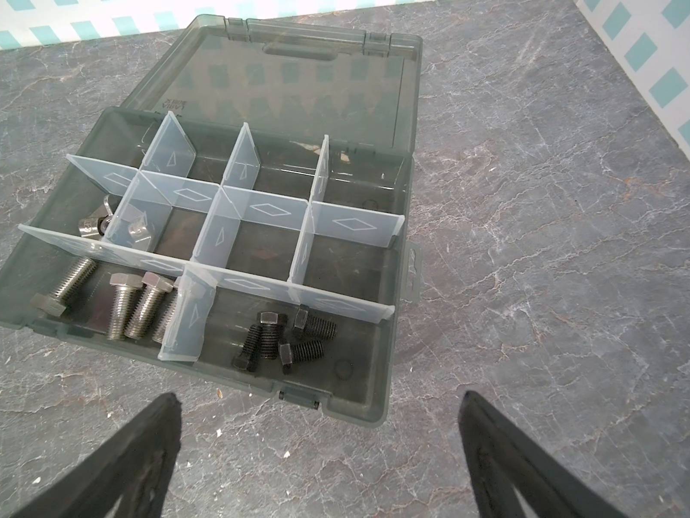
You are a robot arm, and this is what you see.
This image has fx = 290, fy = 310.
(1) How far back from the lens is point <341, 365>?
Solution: About 23.1 centimetres
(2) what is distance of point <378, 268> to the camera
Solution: About 26.1 centimetres
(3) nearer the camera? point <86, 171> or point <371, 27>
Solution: Point <86, 171>
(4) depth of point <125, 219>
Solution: About 21.7 centimetres
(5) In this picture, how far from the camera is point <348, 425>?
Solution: About 22.0 centimetres
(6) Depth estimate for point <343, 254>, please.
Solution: About 26.4 centimetres
